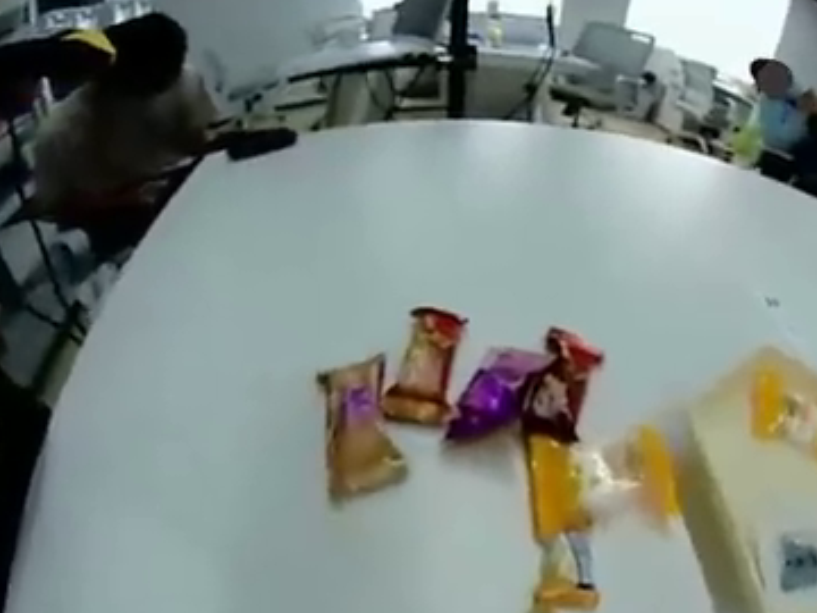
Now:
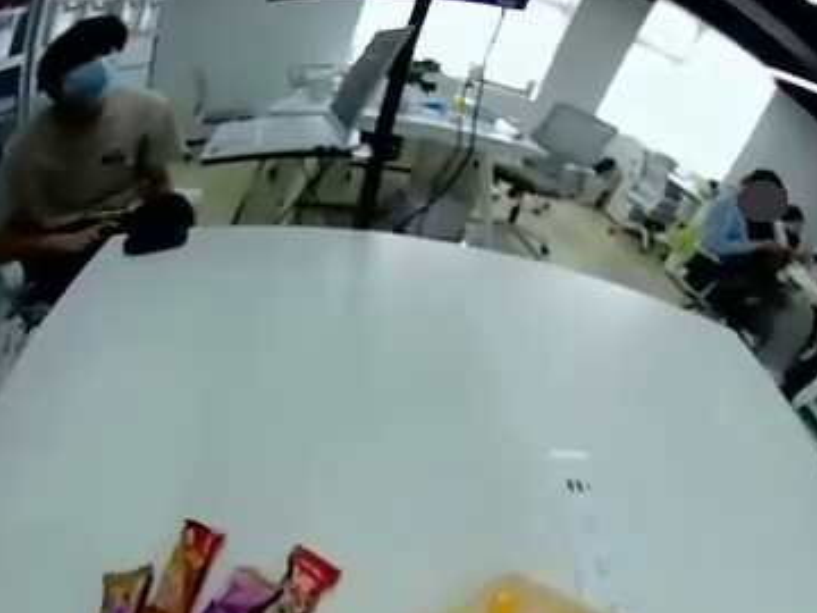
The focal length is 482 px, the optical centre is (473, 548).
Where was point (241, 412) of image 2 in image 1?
[436, 237]
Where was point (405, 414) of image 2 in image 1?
[602, 237]
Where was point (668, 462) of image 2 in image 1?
out of view
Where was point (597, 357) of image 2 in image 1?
[738, 211]
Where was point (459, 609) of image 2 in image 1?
[735, 376]
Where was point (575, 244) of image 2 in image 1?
hidden
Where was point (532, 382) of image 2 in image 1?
[696, 224]
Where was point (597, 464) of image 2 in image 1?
[779, 289]
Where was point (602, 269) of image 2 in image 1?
hidden
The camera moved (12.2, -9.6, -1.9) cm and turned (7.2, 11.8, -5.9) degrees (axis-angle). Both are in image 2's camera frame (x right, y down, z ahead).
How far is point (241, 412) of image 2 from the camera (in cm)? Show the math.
Same point in image 1: (436, 237)
Lens distortion: too large to triangulate
Depth ≈ 36.4 cm
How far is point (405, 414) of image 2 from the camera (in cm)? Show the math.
Same point in image 1: (602, 237)
Lens distortion: too large to triangulate
Depth ≈ 41.5 cm
